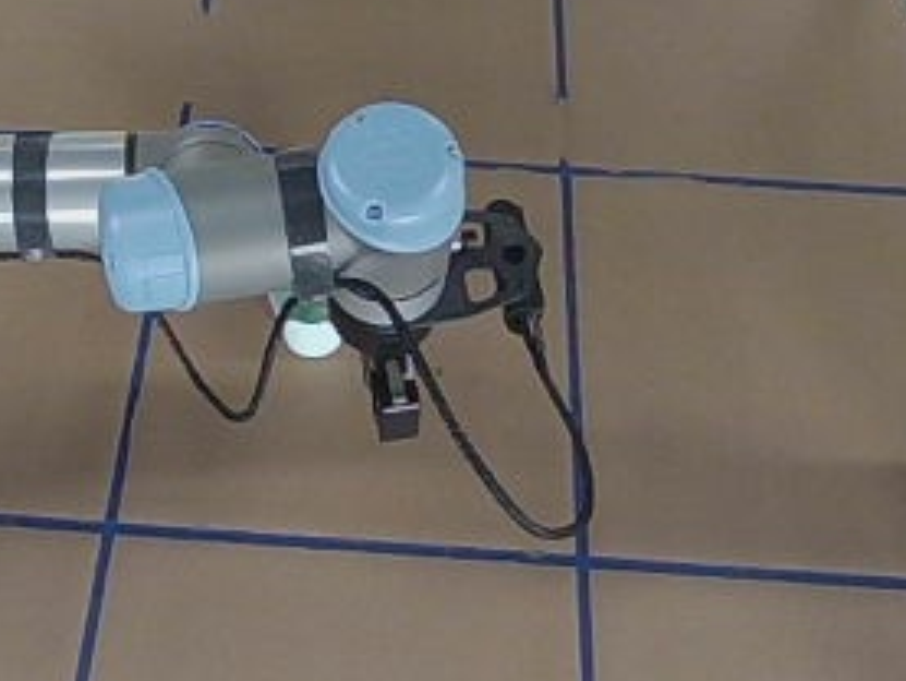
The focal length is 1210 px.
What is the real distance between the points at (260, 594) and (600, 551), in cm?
28.5
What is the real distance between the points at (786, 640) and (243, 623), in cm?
43.7
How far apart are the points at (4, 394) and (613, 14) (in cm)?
77.1
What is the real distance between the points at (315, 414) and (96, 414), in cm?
19.7
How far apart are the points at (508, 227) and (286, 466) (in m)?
0.389
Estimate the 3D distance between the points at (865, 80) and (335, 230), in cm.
89.8
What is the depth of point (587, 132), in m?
1.268
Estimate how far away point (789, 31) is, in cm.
135.0
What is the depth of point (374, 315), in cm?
72.1
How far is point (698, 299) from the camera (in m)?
1.153
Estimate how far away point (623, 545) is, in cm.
101.6
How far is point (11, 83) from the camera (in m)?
1.303
